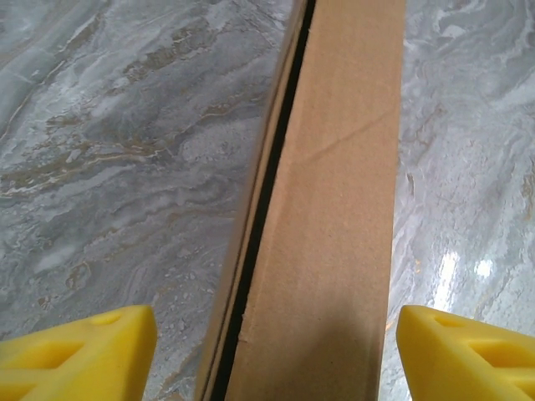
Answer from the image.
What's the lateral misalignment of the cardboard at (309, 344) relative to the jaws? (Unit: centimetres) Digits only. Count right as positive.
+1.0
